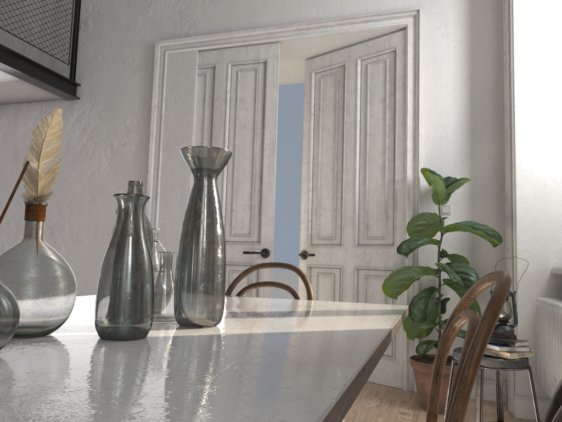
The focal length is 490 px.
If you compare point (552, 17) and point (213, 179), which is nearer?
point (213, 179)

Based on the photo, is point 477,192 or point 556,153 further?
point 477,192

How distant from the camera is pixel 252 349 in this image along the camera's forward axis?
2.61ft

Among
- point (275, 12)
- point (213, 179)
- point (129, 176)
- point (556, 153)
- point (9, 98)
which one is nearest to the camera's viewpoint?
point (213, 179)

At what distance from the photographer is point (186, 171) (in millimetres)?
4355

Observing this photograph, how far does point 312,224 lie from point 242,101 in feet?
4.10

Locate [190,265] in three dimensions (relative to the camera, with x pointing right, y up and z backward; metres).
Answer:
(-0.19, -0.10, -1.02)

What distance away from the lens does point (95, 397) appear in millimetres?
497

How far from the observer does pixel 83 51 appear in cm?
485

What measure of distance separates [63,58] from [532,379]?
193 inches

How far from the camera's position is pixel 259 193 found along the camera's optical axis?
164 inches

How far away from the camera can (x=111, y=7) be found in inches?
189

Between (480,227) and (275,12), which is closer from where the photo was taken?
(480,227)

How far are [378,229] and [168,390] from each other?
11.5ft

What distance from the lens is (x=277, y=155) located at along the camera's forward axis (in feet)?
148

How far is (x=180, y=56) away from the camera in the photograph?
14.8ft

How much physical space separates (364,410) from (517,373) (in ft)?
3.26

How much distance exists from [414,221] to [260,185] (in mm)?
1334

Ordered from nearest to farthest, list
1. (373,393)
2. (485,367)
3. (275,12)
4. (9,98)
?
1. (485,367)
2. (373,393)
3. (275,12)
4. (9,98)

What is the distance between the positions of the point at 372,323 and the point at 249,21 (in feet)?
12.2

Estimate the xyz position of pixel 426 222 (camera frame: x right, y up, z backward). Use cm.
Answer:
(104, -5, -347)

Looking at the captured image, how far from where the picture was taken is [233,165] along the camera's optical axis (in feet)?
14.0

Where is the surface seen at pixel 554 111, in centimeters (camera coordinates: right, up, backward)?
(177, 67, -316)
